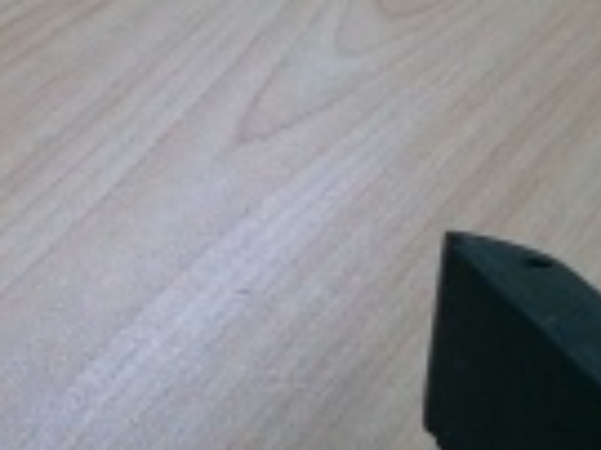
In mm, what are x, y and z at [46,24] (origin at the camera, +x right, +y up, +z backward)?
(-51, 41, -192)

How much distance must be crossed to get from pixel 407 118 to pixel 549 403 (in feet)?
0.35

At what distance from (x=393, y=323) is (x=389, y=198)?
0.084 ft

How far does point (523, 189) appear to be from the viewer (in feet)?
0.58

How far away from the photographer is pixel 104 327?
0.15 metres

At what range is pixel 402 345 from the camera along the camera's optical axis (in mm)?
153

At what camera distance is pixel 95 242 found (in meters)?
0.16

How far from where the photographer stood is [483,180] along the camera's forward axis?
0.18 metres

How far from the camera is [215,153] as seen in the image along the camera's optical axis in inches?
6.85

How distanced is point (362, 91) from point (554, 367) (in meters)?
0.11

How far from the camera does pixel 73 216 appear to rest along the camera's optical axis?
0.16 m

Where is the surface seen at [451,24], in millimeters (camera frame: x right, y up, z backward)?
(29, 40, -202)

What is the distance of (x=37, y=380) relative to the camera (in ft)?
0.46

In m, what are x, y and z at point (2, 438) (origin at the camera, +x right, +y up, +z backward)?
(-0.043, -0.031, -0.134)

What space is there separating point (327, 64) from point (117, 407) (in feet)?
0.27

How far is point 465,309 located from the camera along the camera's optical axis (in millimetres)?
96
